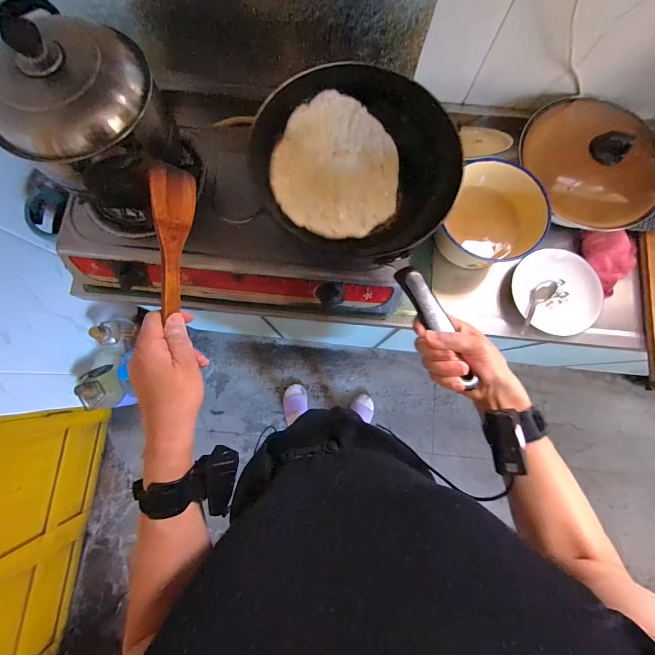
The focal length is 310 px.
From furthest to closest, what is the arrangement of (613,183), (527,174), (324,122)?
(613,183) > (527,174) > (324,122)

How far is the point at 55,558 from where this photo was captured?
121.0 cm

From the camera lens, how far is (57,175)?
0.492 metres

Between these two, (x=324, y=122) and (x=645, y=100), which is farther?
(x=645, y=100)

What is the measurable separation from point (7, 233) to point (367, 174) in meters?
1.071

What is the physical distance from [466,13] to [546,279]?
557 mm

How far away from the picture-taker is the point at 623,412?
4.877 feet

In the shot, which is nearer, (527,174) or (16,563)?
(527,174)

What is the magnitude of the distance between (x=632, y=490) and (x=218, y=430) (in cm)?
194.7

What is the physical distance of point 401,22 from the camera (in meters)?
0.597

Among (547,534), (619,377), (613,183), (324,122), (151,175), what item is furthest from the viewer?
(619,377)

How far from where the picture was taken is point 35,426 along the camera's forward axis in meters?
1.063

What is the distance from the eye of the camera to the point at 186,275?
24.12 inches

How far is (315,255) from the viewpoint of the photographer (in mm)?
624

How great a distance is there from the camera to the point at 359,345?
4.772ft

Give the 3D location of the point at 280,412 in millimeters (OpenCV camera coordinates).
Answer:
(-220, 398, 1458)

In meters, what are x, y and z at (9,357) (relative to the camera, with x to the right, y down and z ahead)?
(-0.985, 0.094, 0.960)

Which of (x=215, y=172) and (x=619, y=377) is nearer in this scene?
(x=215, y=172)

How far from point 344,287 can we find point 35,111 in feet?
1.721

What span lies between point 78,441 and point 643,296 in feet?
6.260

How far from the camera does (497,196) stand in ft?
2.187

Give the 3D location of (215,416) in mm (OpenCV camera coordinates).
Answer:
(-529, 418, 1464)

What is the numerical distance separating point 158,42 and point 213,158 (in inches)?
9.48
